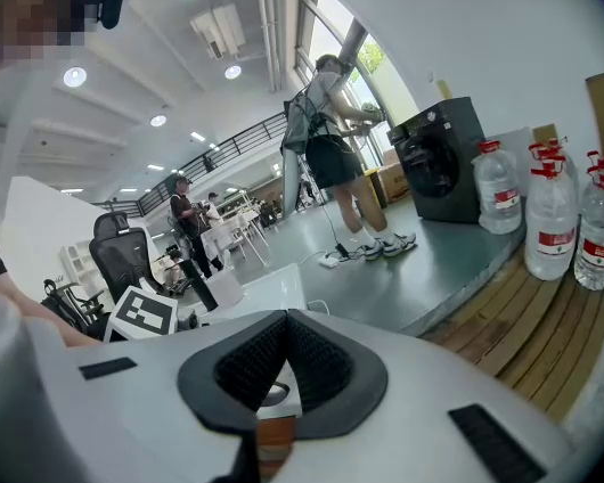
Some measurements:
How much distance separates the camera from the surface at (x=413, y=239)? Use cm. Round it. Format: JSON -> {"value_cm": 121}
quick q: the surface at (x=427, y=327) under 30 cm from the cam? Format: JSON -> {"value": false}
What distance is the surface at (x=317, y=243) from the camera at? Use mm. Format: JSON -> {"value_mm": 2265}
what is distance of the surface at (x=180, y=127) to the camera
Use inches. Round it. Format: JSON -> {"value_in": 183}
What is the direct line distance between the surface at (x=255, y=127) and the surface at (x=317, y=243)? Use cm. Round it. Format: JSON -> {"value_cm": 566}
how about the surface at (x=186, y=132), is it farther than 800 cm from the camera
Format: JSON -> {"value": false}
